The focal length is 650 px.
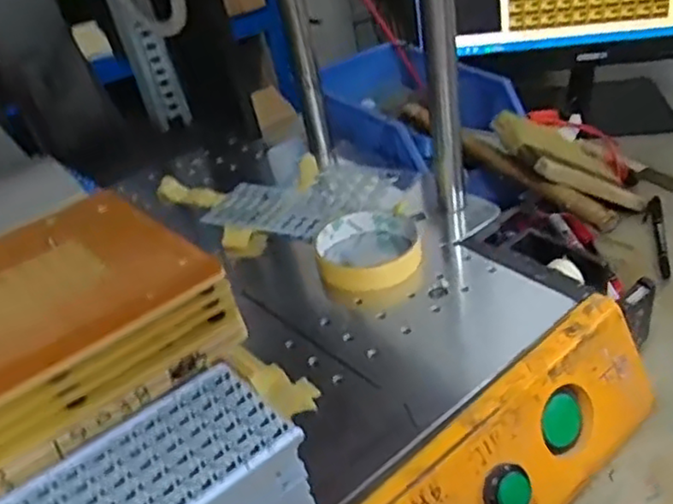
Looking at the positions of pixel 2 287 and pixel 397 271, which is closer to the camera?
pixel 2 287

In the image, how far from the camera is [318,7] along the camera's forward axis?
2420mm

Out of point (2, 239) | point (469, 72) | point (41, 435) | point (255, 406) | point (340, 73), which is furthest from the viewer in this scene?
point (340, 73)

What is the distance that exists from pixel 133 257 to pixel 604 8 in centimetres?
61.9

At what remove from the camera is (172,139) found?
78.1cm

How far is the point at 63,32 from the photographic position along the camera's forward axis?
30.87 inches

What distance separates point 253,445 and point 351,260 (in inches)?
11.78

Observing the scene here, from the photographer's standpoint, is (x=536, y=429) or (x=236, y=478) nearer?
(x=236, y=478)

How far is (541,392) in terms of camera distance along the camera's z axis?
15.32 inches

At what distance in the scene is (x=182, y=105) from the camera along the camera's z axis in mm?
785

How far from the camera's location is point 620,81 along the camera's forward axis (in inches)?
33.88

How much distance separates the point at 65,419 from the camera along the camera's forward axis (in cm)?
35.9

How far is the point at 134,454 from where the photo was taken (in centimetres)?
29.3

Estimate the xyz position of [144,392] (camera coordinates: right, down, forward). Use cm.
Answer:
(-10.3, 8.0, 38.1)

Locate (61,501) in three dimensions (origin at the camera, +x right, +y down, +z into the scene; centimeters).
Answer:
(-10.9, 10.2, 27.9)

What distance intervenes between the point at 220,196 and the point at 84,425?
0.310m

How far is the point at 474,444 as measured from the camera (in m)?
0.365

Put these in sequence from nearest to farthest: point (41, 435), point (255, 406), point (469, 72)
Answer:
point (255, 406)
point (41, 435)
point (469, 72)

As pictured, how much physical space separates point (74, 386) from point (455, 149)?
13.00 inches

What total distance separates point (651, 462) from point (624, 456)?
0.061ft

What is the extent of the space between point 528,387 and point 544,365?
2.0 centimetres

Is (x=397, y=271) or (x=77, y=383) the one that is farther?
(x=397, y=271)

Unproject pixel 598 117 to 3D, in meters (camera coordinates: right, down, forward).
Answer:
(0.363, -0.186, 0.891)
